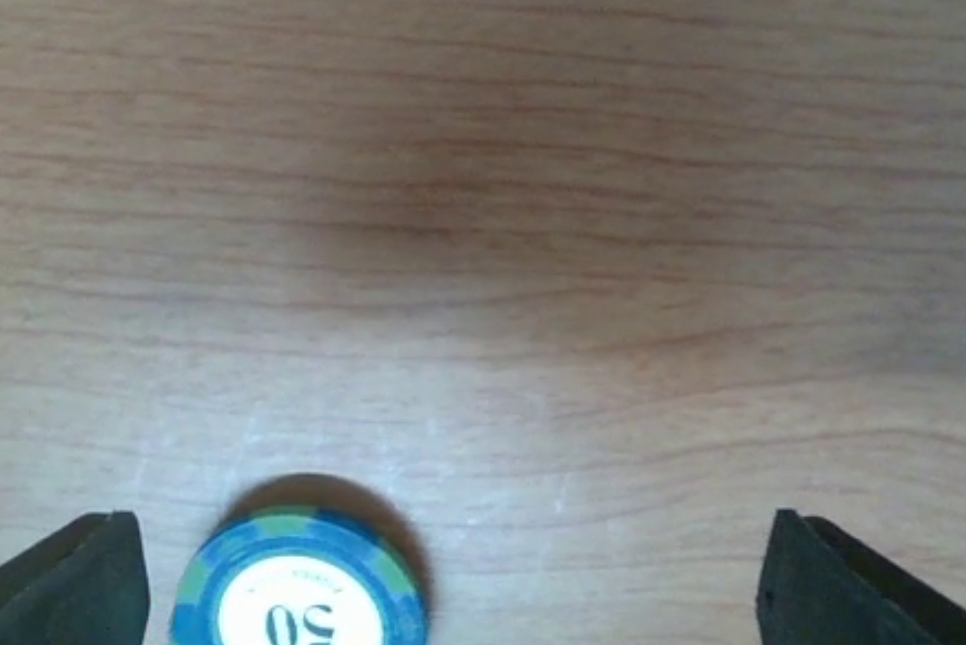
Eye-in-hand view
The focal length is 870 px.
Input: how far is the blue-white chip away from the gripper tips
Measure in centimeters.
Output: 5.0
